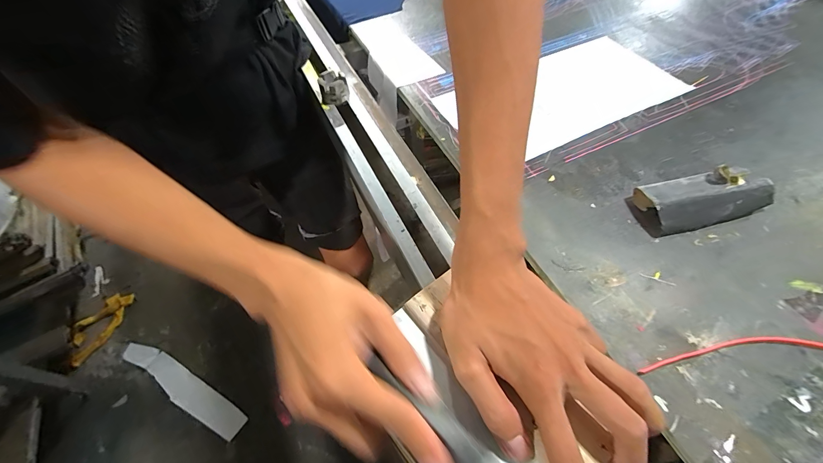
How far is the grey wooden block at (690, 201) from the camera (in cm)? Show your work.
Edge pixels: (633, 216), (772, 181)
Physical span ≈ 15.6 cm
Span in pixels = √((772 − 633)² + (216 − 181)²) = 143 px
Focal length ≈ 350 px
Depth = focal length × physical span / span in pixels = 350 × 15.6 / 143 = 38.2 cm
